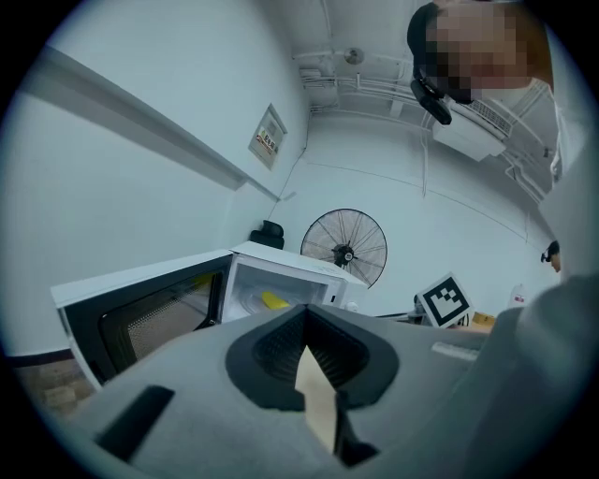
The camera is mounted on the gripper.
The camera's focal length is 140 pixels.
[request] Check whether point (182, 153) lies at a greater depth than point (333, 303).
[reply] Yep.
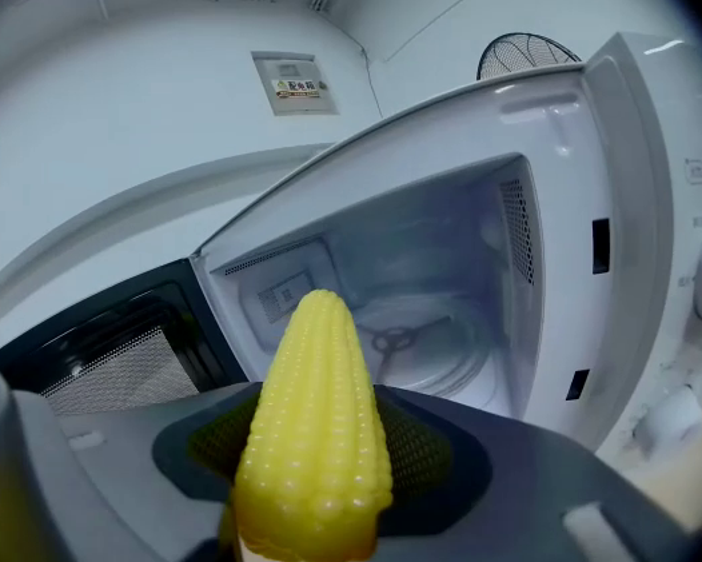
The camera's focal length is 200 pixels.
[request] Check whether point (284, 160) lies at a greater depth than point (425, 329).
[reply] Yep.
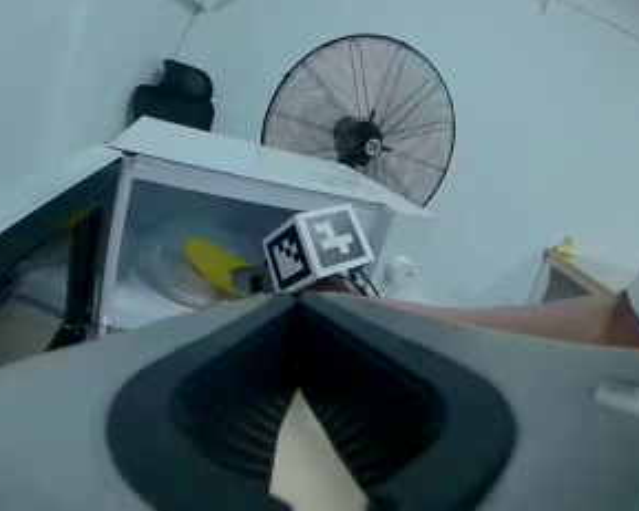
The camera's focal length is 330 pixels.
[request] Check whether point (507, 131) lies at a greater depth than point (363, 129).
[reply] Yep.
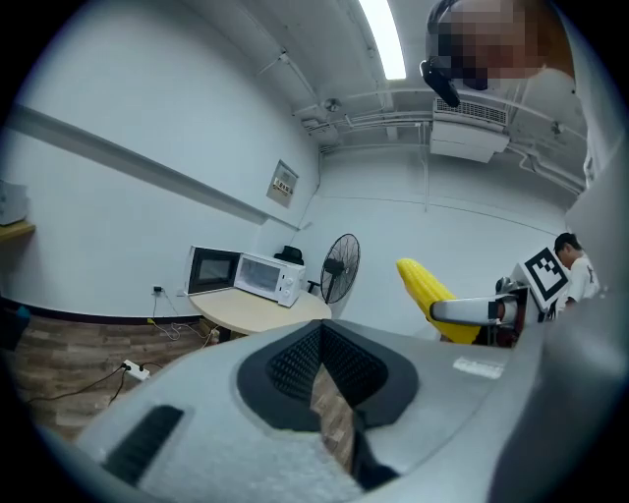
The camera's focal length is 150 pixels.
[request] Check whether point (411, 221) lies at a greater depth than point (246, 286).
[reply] Yep.
